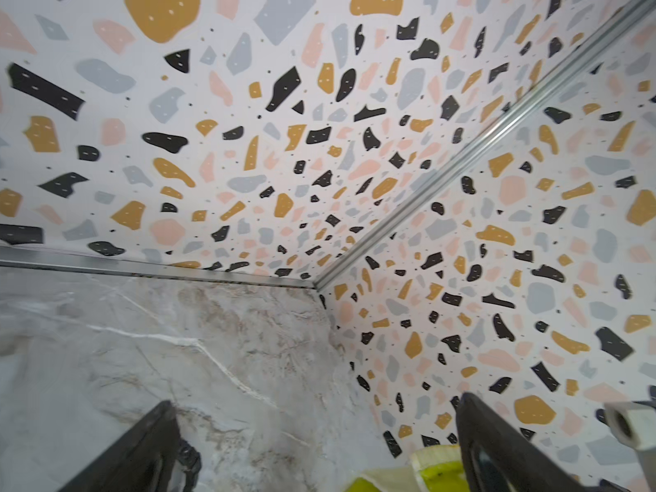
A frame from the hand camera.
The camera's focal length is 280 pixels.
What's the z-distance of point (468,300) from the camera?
About 67.0 centimeters.
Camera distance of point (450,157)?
About 68.8 centimeters.
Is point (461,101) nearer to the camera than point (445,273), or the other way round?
Point (461,101).
